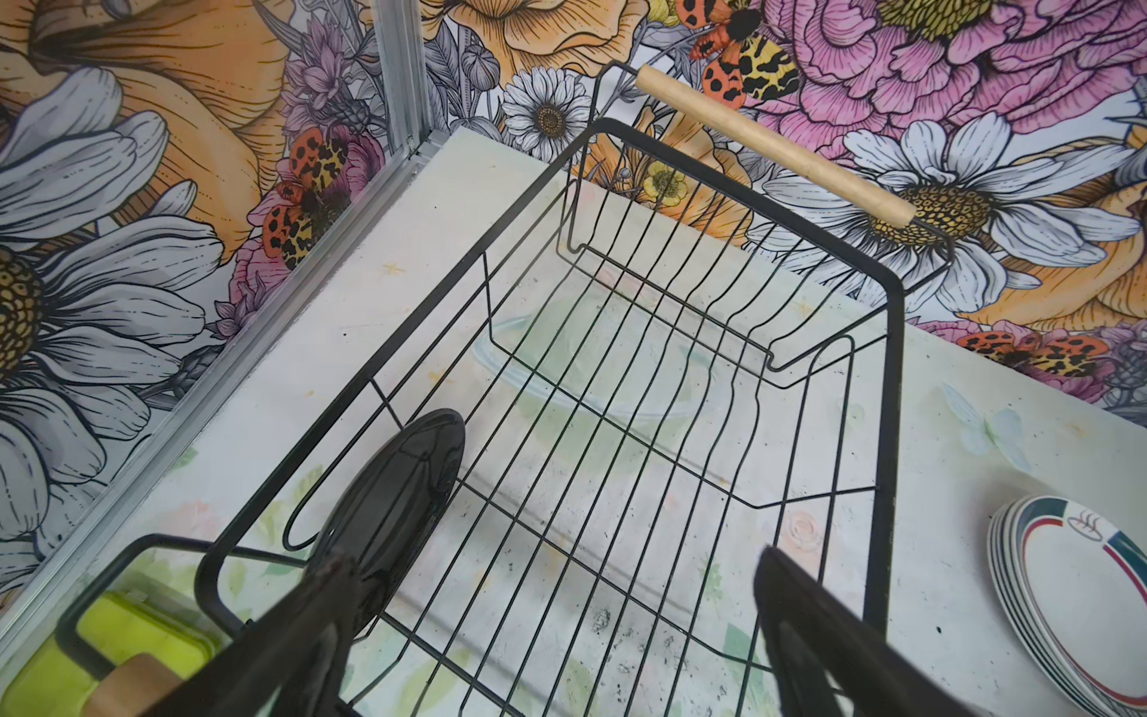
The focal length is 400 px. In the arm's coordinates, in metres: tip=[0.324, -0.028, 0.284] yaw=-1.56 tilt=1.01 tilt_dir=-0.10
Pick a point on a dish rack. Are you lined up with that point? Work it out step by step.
Dish rack: pixel (671, 386)
Going straight down, the gripper lands at: (495, 597)
Error right in the picture ≈ 0.174 m
Error up in the picture ≈ 0.182 m
Picture right, in the arm's axes = (cos(yaw), sin(yaw)) = (cos(-1.56), sin(-1.56)) = (0.011, -1.000)
Picture up, in the arm's axes = (-sin(yaw), cos(yaw)) = (1.000, 0.011)
Move = error right * picture right + error up * picture up = 0.174 * (0.011, -1.000) + 0.182 * (1.000, 0.011) = (0.184, -0.172) m
Goal = tip + move = (0.324, -0.028) + (0.184, -0.172) = (0.508, -0.200) m
Distance to move = sqrt(0.184^2 + (-0.172)^2) = 0.252 m
Lined up (within 0.02 m)? 0.252 >= 0.02, so no
